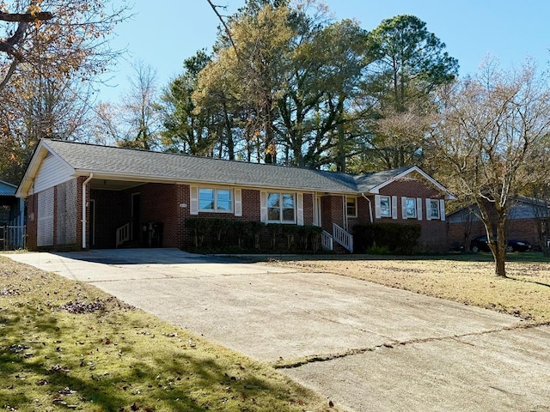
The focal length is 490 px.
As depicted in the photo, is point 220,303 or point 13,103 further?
point 13,103

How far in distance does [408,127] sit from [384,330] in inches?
408

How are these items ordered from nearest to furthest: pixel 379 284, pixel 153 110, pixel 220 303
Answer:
pixel 220 303, pixel 379 284, pixel 153 110

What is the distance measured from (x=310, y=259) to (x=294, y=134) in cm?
1972

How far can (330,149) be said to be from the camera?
3728 cm

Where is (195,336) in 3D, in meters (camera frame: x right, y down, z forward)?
(-0.89, 1.47, 5.50)

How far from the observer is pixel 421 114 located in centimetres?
1694

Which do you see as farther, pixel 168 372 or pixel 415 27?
pixel 415 27

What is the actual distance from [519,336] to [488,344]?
995mm

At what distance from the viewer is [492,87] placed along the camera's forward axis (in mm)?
12734

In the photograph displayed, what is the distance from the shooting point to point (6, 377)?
13.0 feet

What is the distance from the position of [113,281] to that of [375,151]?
1136 inches

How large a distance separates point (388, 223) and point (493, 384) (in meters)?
19.4

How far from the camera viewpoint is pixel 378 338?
19.8 ft

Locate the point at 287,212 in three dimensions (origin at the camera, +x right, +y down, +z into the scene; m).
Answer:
(0.57, 0.29, 22.33)

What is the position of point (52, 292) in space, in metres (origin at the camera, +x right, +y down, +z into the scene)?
(-3.55, 1.38, 7.81)

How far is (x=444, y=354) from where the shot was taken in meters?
5.64

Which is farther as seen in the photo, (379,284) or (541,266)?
(541,266)

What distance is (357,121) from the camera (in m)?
35.4

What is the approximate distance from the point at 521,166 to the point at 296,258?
7.49 metres

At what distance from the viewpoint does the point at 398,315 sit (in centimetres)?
756

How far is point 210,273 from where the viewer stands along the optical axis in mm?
11031

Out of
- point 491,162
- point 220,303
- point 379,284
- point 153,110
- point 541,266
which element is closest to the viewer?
point 220,303
